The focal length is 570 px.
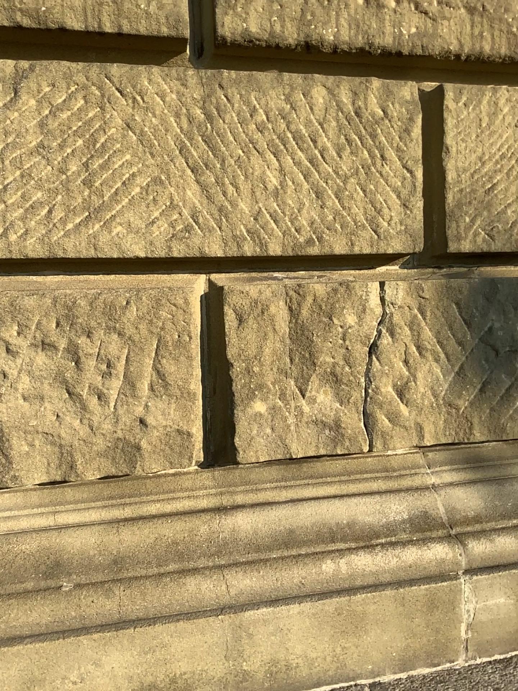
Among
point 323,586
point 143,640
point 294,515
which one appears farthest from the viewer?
point 294,515

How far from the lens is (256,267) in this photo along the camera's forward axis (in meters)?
1.52

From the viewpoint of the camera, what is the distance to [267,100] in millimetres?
1394

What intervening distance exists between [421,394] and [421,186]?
564mm

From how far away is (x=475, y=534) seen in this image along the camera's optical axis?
4.84 feet

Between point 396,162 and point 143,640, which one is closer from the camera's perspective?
point 143,640

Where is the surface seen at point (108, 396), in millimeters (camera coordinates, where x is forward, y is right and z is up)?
(1330, -348, -137)

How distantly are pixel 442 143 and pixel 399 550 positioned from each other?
107 centimetres

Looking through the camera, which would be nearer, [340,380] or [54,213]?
[54,213]

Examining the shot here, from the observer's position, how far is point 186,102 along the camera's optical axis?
4.42 feet

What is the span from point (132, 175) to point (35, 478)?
2.39 feet

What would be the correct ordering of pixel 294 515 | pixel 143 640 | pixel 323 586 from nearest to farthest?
pixel 143 640, pixel 323 586, pixel 294 515

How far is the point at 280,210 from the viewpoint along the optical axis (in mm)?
1408

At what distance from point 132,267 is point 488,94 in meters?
1.05

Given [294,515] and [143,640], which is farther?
[294,515]

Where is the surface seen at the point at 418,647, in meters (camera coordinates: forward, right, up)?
(1.41, 0.40, -0.76)

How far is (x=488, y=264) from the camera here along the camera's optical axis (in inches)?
62.7

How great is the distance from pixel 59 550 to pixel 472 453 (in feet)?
3.67

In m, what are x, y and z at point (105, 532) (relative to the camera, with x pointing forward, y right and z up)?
(1.36, -0.36, -0.46)

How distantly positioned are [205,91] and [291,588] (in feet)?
3.89

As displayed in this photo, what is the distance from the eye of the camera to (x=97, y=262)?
4.62ft

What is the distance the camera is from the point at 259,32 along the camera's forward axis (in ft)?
4.54

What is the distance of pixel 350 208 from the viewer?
145cm
